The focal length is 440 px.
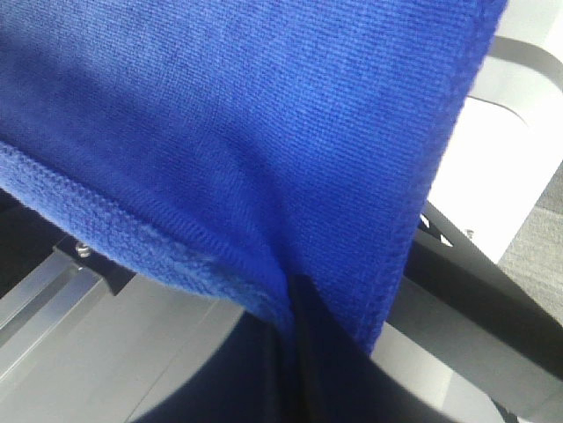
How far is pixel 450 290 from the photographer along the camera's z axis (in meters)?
0.250

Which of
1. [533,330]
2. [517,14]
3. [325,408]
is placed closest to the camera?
[325,408]

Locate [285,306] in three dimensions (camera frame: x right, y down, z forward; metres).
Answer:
(0.001, 0.025, 0.102)

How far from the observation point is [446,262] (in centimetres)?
26.1

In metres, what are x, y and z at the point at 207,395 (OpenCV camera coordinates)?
(-0.011, 0.030, 0.067)

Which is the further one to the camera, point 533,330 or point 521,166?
point 521,166

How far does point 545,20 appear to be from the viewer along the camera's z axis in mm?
362

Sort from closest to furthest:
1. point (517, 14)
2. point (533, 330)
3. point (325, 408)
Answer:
point (325, 408) → point (533, 330) → point (517, 14)

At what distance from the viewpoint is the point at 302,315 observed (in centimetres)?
9.5

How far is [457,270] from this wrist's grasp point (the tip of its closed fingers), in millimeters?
170

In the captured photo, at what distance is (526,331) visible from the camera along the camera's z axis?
0.226 m

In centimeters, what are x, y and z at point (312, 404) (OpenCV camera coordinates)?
(0.5, 3.1, 6.6)

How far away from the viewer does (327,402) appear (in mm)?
65

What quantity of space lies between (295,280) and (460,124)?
0.318 metres

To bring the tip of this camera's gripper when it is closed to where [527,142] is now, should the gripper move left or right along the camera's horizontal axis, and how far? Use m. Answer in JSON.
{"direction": "right", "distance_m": 0.205}

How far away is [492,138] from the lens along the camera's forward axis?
378 mm

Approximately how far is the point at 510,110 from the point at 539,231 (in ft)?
2.932

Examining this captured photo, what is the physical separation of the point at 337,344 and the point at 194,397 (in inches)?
1.17

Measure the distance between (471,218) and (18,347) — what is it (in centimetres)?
39.4

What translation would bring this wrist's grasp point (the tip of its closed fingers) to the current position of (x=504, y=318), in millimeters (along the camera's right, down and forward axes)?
(117, 33, 113)

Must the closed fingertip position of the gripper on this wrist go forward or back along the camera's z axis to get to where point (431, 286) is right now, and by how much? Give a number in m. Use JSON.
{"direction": "forward", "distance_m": 0.134}

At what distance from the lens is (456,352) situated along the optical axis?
0.840 feet

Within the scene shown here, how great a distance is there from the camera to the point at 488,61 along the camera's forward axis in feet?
1.153

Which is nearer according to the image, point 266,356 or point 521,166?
point 266,356

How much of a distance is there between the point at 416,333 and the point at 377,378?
8.77 inches

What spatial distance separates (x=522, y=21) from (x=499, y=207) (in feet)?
0.538

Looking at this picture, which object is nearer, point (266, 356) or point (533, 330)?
point (266, 356)
